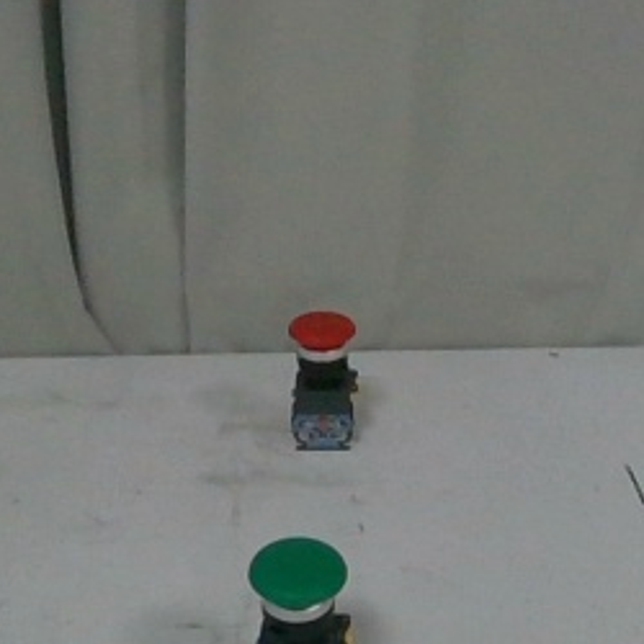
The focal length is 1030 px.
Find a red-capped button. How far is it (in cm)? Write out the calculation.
Position in the image: (320, 333)
Edge pixels: (289, 331), (354, 331)
Size in the image = 354 - 289 = 65 px
Real size ≈ 3.6 cm
Distance from the camera = focal length · real size / size in the image = 1030 · 3.6 / 65 = 57.0 cm
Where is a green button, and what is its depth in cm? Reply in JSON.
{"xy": [297, 573], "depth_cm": 41.1}
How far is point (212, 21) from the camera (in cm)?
56.9
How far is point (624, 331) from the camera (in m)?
0.70
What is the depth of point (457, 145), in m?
0.61
